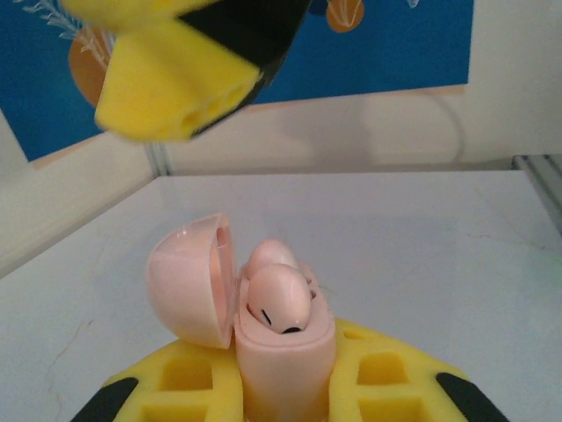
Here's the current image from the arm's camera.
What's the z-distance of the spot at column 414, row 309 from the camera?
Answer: About 0.317 m
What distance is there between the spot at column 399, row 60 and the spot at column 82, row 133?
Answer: About 0.588 m
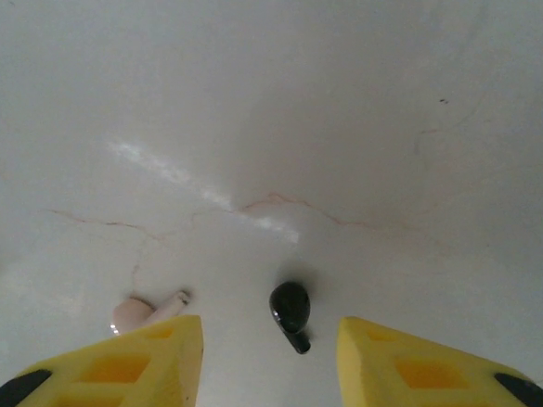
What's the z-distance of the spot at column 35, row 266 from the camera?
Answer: About 0.144 m
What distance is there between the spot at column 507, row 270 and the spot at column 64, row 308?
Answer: About 0.166 m
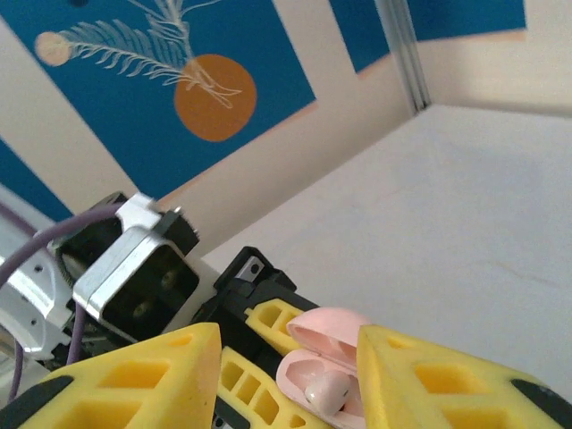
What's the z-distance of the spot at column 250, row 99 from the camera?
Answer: About 0.704 m
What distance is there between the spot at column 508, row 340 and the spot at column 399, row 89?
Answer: About 0.653 m
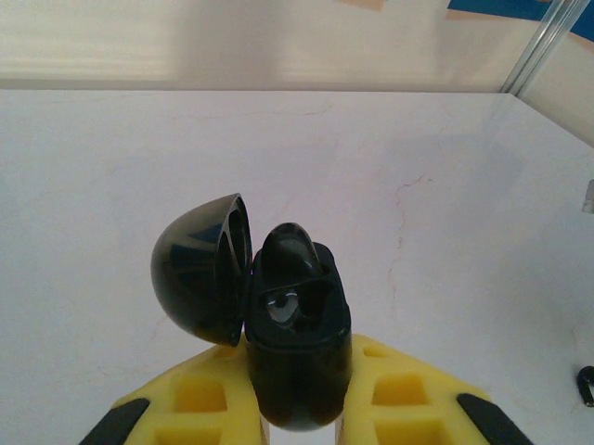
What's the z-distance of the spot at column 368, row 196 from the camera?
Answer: About 0.397 m
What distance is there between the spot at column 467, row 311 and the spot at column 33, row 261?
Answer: About 0.341 m
